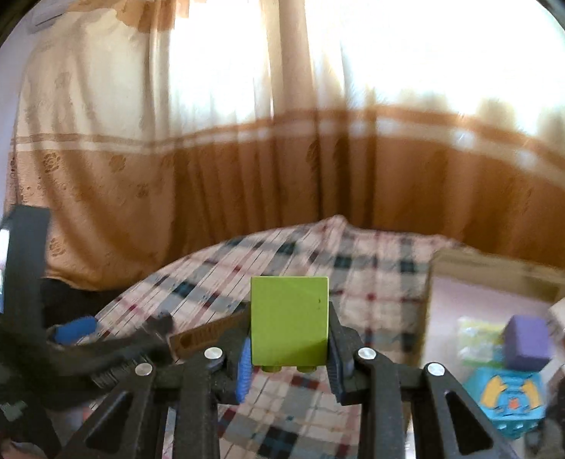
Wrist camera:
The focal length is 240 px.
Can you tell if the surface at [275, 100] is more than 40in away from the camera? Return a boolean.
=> False
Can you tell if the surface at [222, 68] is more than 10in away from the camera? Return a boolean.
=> True
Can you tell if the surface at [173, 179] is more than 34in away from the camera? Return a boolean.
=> True
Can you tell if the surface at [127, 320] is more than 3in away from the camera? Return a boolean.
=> True
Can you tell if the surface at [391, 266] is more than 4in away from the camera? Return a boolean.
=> True
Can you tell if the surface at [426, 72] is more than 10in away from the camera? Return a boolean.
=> True
